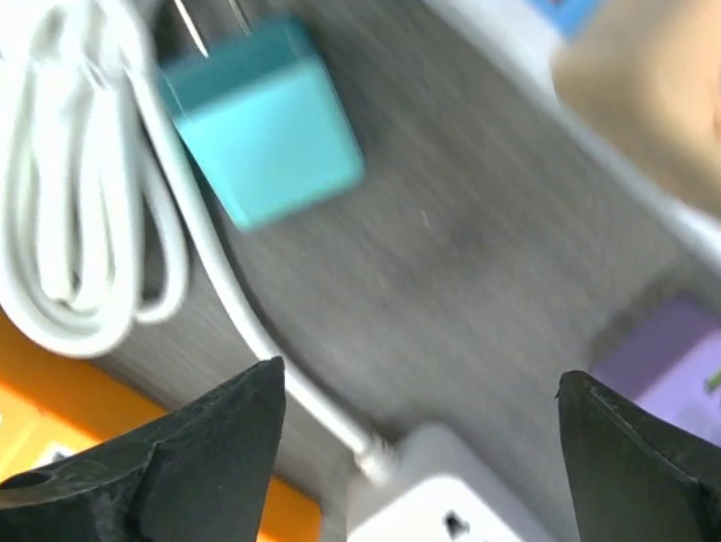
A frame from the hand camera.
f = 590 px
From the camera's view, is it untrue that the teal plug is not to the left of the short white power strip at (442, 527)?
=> yes
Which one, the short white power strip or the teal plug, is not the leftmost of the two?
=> the short white power strip
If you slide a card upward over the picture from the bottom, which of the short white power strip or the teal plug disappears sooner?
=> the short white power strip
